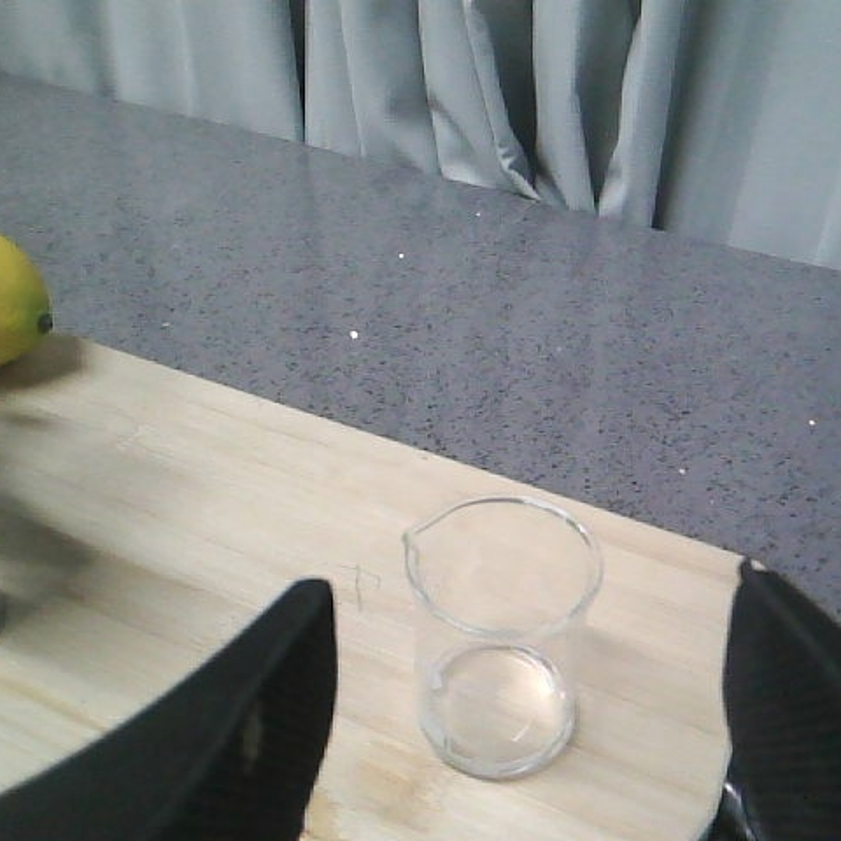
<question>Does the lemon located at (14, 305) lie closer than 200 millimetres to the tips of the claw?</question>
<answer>nope</answer>
